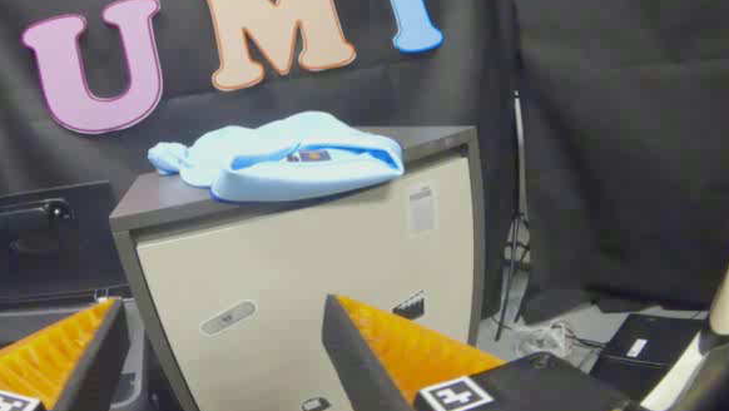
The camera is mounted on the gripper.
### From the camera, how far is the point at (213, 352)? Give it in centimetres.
36.1 centimetres

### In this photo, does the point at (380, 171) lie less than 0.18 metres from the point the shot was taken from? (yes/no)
No

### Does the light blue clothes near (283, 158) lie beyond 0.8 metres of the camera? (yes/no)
No

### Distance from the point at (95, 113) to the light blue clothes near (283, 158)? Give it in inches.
22.3 inches

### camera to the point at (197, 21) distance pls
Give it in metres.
0.689 metres

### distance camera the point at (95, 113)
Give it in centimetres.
66.3 centimetres

